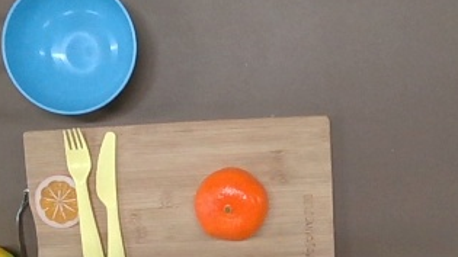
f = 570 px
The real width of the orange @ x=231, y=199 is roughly 7.3 centimeters.
